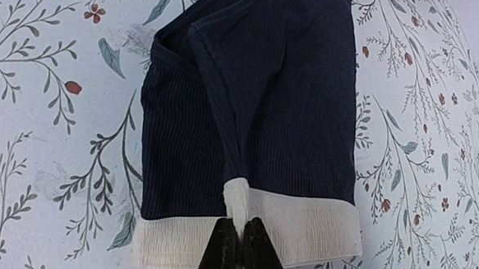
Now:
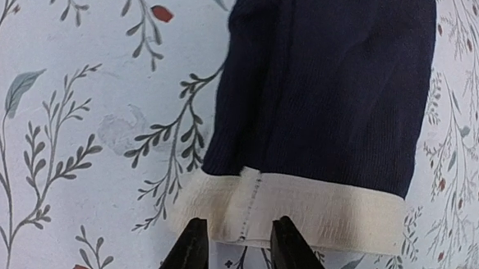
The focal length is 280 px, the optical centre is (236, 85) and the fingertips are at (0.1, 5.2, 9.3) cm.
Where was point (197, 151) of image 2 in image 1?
[107, 195]
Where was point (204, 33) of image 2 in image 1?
[106, 99]
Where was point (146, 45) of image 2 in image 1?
[63, 114]
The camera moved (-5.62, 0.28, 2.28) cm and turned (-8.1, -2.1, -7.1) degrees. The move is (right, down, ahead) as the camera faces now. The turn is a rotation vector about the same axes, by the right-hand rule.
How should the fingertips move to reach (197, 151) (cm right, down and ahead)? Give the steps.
Match in image 1: (107, 195)
Lens distortion: too large to triangulate
Depth by eye ~ 12.7 cm
Right of the camera = (x - centre x) * depth / focal length = (197 - 236) * 12.7 / 280 = -1.8 cm
Down from the camera = (y - centre y) * depth / focal length = (151 - 85) * 12.7 / 280 = 3.0 cm
From the fingertips = (right, down, depth) - fingertips = (-1.8, 3.0, 12.7) - (0.1, 5.2, 9.3) = (-1.9, -2.2, 3.4) cm
If I closed now, would that point be between the fingertips? no
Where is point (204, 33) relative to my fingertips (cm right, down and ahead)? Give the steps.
Match in image 1: (106, 99)
Lens distortion: too large to triangulate
Depth by eye ~ 13.6 cm
Right of the camera = (x - centre x) * depth / focal length = (204 - 236) * 13.6 / 280 = -1.6 cm
Down from the camera = (y - centre y) * depth / focal length = (33 - 85) * 13.6 / 280 = -2.5 cm
From the fingertips = (right, down, depth) - fingertips = (-1.6, -2.5, 13.6) - (0.1, 5.2, 9.3) = (-1.7, -7.7, 4.3) cm
If I closed now, would that point be between the fingertips? no
